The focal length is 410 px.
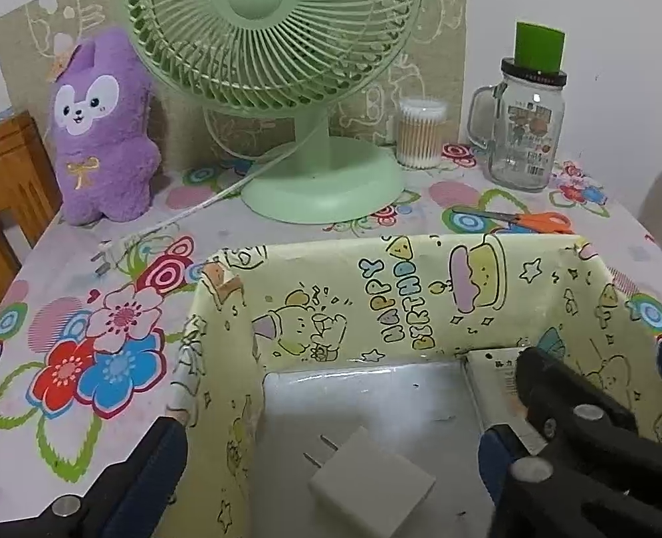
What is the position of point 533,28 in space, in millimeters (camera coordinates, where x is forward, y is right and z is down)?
(319, 198, -245)

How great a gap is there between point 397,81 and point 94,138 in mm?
360

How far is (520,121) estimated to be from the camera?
0.378m

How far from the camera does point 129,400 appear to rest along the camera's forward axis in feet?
0.780

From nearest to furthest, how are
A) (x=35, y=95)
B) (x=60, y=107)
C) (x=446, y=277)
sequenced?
(x=446, y=277), (x=60, y=107), (x=35, y=95)

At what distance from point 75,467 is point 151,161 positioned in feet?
1.054

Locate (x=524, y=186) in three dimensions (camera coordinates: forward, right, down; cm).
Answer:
(41.7, 21.6, -9.6)

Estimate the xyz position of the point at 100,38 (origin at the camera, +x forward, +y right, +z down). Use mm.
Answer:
(361, -261, -274)

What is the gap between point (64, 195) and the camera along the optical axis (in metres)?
0.392

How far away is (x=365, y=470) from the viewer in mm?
167

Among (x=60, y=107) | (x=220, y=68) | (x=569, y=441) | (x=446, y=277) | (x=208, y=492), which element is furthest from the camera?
(x=60, y=107)

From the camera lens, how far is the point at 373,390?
225 millimetres

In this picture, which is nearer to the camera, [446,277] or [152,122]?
[446,277]

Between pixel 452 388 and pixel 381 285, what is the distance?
0.264 ft

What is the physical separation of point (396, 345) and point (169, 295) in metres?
0.195

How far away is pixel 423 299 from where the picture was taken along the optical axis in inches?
8.06

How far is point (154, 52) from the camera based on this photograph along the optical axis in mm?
259

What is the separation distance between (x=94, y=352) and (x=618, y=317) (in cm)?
33.8

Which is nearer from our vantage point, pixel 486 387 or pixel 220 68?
pixel 486 387

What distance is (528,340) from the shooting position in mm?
223

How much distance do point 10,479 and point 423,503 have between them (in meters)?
0.265

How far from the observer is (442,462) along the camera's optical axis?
19.2 cm

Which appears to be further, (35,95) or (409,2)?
(35,95)
